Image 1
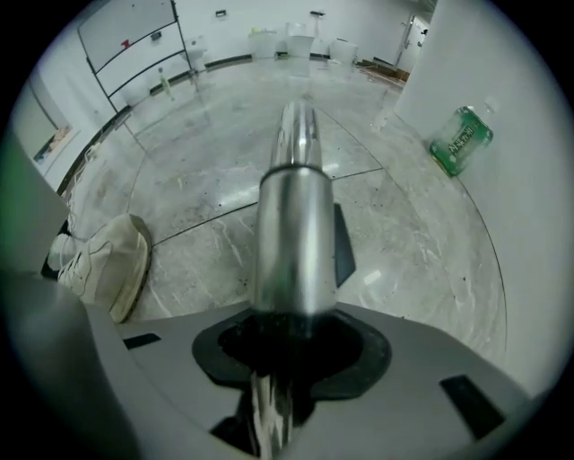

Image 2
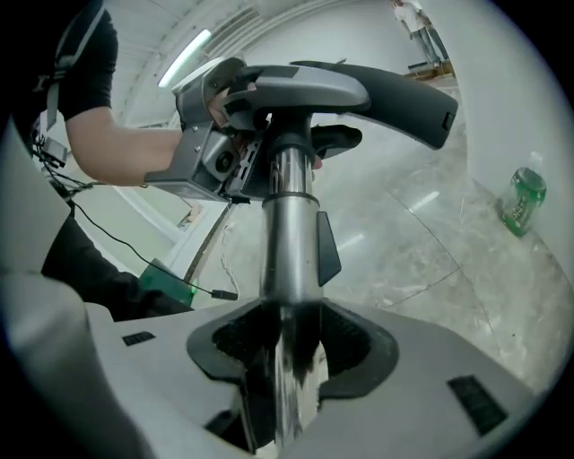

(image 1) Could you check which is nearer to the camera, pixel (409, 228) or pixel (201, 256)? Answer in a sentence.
Comparing pixel (409, 228) with pixel (201, 256), the nearer to the camera is pixel (201, 256).

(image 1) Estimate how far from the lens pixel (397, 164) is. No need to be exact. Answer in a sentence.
Relative to the camera, pixel (397, 164) sits at a depth of 18 centimetres.

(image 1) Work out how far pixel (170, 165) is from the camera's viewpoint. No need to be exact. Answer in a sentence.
The depth of pixel (170, 165) is 17 centimetres.

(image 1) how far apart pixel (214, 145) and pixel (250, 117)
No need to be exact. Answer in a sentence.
A straight line from pixel (214, 145) to pixel (250, 117) would be 10 centimetres long.

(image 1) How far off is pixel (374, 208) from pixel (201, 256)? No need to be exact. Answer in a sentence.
The real-world distance between pixel (201, 256) and pixel (374, 208) is approximately 20 centimetres.

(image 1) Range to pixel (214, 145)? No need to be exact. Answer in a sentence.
From the look of it, pixel (214, 145) is 18 centimetres from the camera.

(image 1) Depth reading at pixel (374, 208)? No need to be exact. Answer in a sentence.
From the lens, pixel (374, 208) is about 15 centimetres away.

